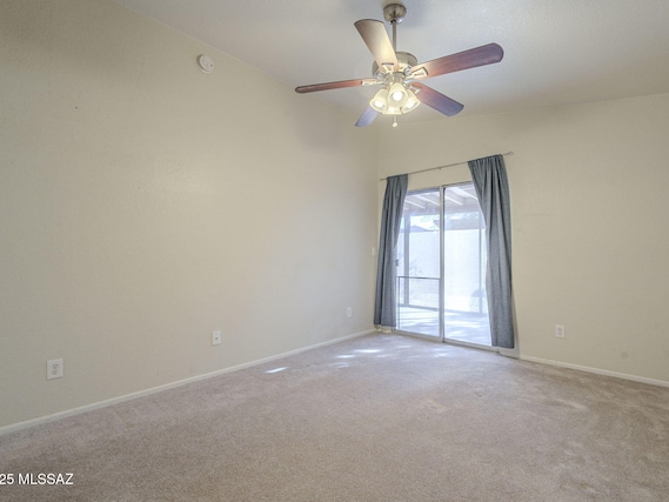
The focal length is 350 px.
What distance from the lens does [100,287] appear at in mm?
2510

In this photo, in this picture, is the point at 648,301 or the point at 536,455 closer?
the point at 536,455

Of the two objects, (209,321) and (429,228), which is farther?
(429,228)

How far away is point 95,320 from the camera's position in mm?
2489

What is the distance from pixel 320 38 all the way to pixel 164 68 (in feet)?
4.16

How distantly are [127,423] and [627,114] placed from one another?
4618mm

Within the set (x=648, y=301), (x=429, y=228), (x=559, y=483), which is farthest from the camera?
(x=429, y=228)

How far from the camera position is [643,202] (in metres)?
2.93

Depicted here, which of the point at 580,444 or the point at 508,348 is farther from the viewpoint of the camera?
the point at 508,348

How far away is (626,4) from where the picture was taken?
1938 millimetres

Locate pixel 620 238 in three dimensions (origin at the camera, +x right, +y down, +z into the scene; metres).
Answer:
(2.58, -0.12, 3.04)

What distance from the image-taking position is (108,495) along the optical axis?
1.60 m

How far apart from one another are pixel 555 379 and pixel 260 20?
3771mm

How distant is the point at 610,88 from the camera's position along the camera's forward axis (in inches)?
113

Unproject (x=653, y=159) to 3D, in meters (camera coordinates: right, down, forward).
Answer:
(2.75, -0.79, 2.89)

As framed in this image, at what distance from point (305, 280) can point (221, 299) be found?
3.30 feet

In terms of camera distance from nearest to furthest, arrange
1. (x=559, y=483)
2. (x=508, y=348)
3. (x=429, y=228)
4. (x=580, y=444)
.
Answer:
(x=559, y=483), (x=580, y=444), (x=508, y=348), (x=429, y=228)

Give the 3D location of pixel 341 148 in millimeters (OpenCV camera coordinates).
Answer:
(95, -1271, 4320)

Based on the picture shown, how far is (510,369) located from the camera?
10.6 ft

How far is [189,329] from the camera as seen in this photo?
2969 mm

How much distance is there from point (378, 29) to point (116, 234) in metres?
2.22

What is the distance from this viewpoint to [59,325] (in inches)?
92.4

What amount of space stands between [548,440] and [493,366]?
1.37 meters
